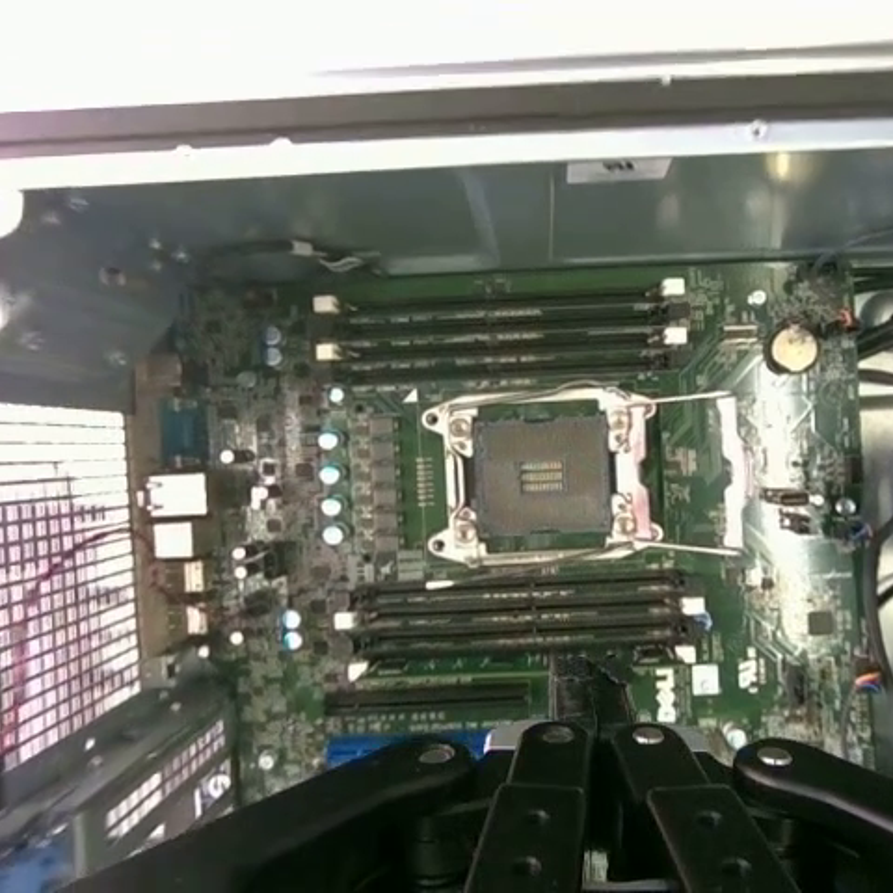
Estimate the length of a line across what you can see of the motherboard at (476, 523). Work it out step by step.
True size ~ 28.5 cm
Endpoints: (200, 543), (855, 496)
Apparent size = sqrt((855 - 200)**2 + (543 - 496)**2) = 657 px
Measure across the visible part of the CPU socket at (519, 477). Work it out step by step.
True size ~ 8.4 cm
Endpoints: (447, 482), (640, 470)
Apparent size = sqrt((640 - 447)**2 + (482 - 470)**2) = 193 px
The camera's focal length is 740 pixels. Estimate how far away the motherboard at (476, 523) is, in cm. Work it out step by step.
Depth = focal length * true size / apparent size = 740 * 28.5 / 657 = 32.1 cm
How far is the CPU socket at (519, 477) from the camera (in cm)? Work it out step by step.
Depth = focal length * true size / apparent size = 740 * 8.4 / 193 = 32.2 cm
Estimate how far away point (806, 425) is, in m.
0.326
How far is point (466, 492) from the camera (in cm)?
32.2
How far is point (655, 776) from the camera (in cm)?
9.6
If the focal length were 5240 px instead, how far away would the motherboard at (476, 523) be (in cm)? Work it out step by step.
Depth = focal length * true size / apparent size = 5240 * 28.5 / 657 = 227.3 cm
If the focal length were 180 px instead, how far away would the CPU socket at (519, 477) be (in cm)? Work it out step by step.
Depth = focal length * true size / apparent size = 180 * 8.4 / 193 = 7.8 cm
